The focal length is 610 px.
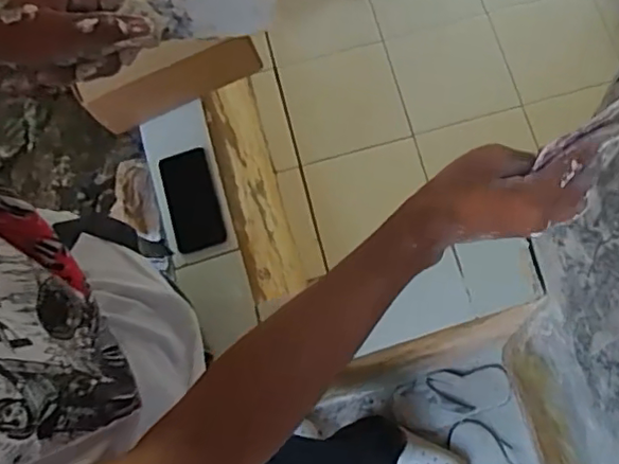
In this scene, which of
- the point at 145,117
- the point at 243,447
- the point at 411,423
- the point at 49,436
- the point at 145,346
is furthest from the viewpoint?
the point at 411,423

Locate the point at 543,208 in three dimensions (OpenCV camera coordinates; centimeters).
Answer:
(16.8, -1.7, 41.6)

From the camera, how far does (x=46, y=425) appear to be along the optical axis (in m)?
0.327

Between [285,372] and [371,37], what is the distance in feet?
4.762

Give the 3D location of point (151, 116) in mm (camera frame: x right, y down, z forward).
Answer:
(-238, -180, 1024)

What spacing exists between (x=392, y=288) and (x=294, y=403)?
0.108 meters

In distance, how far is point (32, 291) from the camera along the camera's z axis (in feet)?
1.252

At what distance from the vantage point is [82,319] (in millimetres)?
414

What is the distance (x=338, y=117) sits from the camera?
1645 mm

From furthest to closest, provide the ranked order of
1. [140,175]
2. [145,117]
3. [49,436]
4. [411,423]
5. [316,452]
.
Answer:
[411,423]
[140,175]
[145,117]
[316,452]
[49,436]

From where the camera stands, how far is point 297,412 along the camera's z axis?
16.91 inches

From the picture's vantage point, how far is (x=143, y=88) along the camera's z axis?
978 millimetres

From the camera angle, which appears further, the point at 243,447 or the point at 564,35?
the point at 564,35

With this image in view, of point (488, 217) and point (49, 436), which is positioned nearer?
point (49, 436)

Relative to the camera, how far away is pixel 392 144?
5.282ft

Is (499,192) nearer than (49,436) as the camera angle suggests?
No

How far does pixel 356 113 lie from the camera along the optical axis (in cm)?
164.2

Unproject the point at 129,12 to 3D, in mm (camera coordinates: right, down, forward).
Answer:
(-117, -149, 450)

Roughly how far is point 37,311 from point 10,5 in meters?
0.195

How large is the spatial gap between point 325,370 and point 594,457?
606 mm

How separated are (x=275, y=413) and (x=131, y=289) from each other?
0.222m

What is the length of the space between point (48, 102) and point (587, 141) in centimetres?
176.3

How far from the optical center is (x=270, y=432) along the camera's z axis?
42.1 cm
